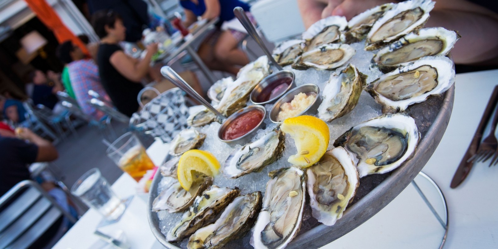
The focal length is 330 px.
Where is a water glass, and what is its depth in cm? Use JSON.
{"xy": [98, 194], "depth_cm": 64.0}
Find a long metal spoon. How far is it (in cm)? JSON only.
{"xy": [188, 89], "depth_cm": 45.8}
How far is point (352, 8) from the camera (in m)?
0.63
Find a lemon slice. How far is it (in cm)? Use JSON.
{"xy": [307, 139], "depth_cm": 33.5}
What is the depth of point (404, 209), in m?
0.47
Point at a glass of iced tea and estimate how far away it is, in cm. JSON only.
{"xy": [130, 156], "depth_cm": 66.5}
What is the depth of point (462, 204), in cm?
43.0
